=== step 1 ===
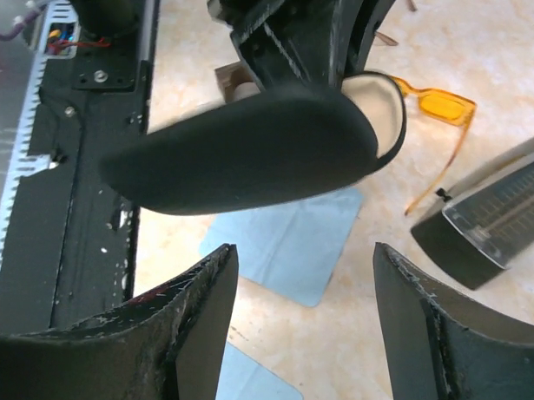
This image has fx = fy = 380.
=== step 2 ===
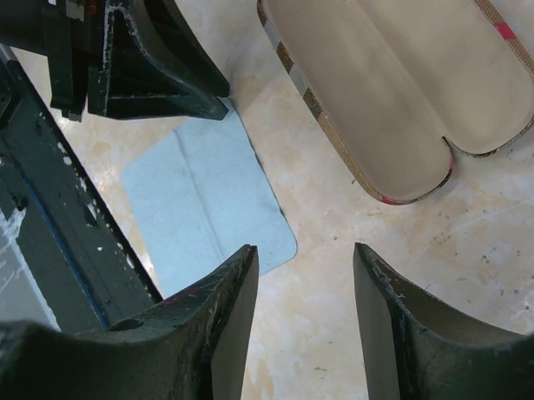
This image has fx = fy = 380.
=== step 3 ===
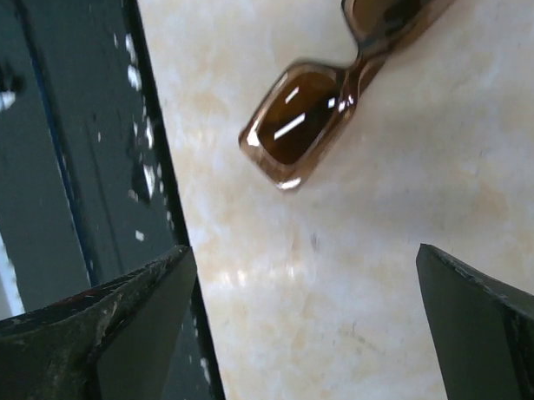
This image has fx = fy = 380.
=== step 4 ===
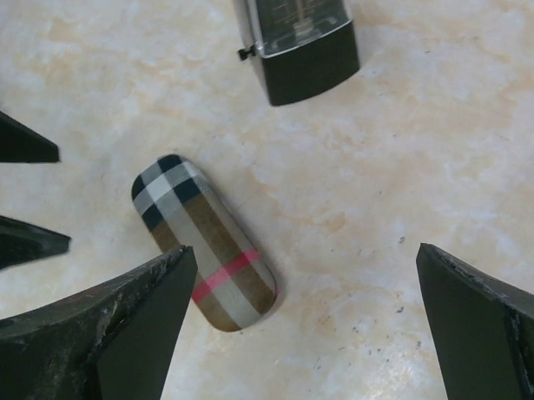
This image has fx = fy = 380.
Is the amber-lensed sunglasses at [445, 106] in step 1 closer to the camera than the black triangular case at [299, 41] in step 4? no
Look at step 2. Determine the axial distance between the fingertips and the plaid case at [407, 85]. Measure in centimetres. 12 centimeters
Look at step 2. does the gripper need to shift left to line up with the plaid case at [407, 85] no
